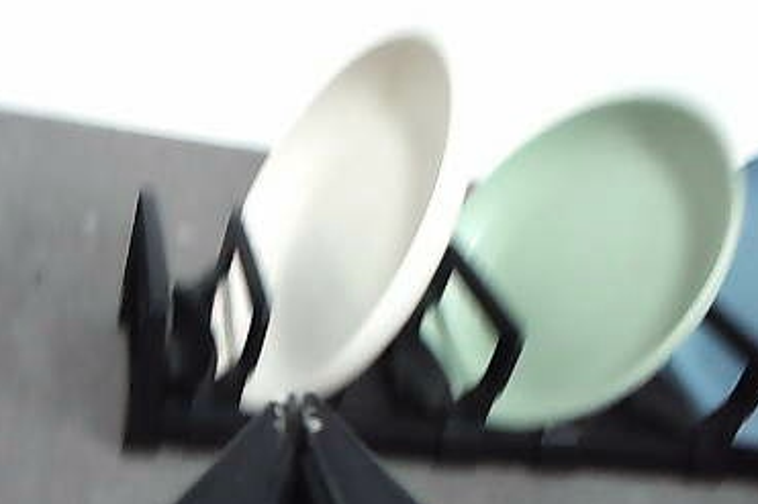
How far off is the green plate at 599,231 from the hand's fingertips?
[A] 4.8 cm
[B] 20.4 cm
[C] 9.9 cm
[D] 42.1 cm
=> D
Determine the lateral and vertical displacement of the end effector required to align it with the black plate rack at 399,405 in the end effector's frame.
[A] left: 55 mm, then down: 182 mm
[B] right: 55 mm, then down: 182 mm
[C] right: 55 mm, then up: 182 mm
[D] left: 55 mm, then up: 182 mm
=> B
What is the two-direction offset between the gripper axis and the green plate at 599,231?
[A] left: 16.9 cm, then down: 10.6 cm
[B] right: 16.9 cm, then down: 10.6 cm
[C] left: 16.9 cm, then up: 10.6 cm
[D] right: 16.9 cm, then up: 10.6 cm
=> B
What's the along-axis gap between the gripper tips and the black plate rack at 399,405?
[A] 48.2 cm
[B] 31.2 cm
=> B
